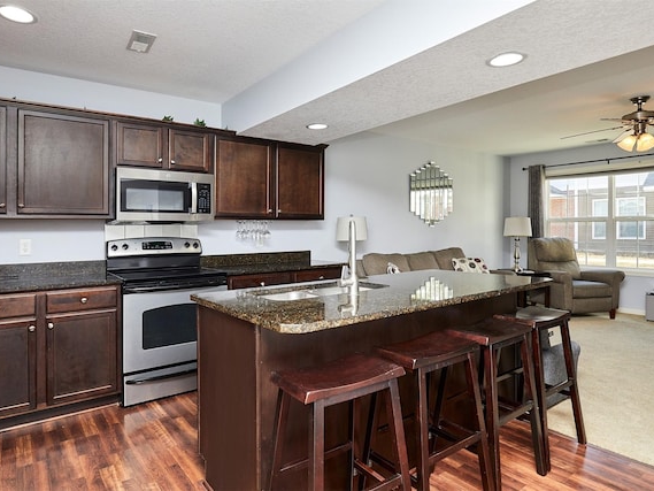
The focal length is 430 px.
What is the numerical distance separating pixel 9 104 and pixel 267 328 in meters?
2.56

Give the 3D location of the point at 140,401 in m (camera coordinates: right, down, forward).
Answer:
(-1.34, 1.12, 3.08)

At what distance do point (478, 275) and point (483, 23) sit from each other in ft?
5.79

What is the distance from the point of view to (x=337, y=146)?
16.4 feet

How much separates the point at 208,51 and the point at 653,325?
5.95m

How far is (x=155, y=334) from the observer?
3.14m

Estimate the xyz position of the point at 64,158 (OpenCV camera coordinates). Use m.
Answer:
(-1.86, -0.62, 3.03)

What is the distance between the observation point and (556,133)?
18.4 feet

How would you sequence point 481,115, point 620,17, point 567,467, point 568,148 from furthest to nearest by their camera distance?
1. point 568,148
2. point 481,115
3. point 567,467
4. point 620,17

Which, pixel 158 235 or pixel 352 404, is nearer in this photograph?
pixel 352 404

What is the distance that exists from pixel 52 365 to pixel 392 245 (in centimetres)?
398

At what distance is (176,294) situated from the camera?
3204mm

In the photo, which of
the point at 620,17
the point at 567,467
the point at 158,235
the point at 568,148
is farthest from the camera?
the point at 568,148

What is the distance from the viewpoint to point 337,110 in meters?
3.09

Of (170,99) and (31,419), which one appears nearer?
(31,419)

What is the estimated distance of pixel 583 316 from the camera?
598 cm

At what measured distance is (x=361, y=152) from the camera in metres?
5.22

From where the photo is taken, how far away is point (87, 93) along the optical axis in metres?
3.45

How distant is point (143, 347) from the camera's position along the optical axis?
10.1 ft

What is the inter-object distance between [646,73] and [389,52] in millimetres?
2542

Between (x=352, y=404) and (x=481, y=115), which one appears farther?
(x=481, y=115)

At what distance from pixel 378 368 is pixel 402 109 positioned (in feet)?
6.73

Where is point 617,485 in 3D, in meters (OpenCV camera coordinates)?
(1.42, 1.17, 2.14)
